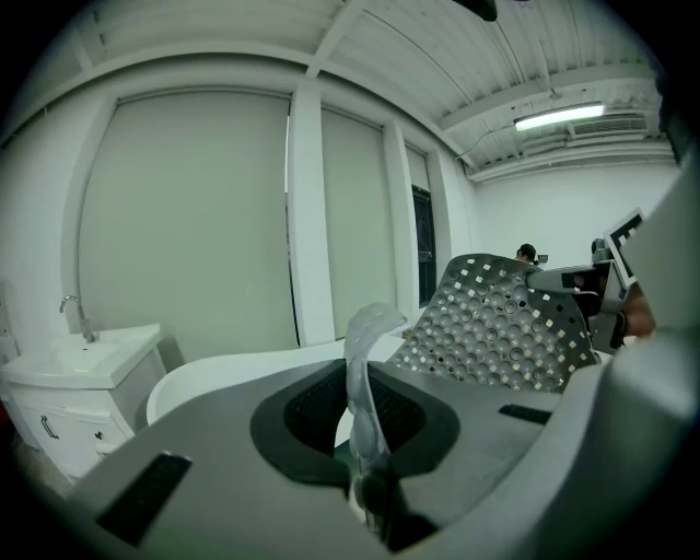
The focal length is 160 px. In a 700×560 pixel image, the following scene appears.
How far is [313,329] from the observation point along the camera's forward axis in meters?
1.03

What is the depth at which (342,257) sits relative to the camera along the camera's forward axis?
1289mm

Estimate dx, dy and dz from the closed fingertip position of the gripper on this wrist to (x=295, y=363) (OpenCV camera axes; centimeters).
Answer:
(-32.4, 44.1, 78.2)

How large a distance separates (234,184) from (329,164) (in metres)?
0.74

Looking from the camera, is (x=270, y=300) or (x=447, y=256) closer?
(x=270, y=300)

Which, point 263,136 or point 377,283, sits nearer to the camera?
point 263,136

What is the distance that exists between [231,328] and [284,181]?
41.25 inches

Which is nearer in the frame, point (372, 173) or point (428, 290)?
point (372, 173)

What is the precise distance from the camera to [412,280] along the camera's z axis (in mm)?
1494

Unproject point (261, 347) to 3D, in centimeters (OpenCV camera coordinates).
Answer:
(-58.7, 45.2, 99.3)

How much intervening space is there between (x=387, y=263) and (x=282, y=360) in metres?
1.20

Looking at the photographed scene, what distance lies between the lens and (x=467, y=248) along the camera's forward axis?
216.8cm

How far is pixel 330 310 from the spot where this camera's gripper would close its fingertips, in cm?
99.9

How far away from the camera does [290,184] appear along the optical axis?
0.96 m

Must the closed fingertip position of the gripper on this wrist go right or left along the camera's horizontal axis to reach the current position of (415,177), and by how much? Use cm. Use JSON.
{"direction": "right", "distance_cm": 80.9}

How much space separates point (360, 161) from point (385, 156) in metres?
0.39

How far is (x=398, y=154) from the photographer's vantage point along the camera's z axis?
139.9cm

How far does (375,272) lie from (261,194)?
1093mm

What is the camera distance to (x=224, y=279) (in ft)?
2.83

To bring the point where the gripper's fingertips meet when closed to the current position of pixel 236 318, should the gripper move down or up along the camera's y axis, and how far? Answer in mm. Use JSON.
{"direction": "down", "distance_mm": 190}

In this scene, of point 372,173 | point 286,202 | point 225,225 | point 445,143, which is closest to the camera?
point 225,225

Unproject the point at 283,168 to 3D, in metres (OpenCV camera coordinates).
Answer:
(-0.465, -0.789, 1.003)

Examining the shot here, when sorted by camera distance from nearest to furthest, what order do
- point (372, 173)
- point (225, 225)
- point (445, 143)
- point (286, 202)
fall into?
point (225, 225), point (286, 202), point (372, 173), point (445, 143)

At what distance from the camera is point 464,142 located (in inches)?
69.56

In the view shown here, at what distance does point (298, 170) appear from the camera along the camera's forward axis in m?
0.93

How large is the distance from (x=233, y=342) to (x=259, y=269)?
0.50 m

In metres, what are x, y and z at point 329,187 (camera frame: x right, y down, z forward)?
(-0.154, -0.725, 1.196)
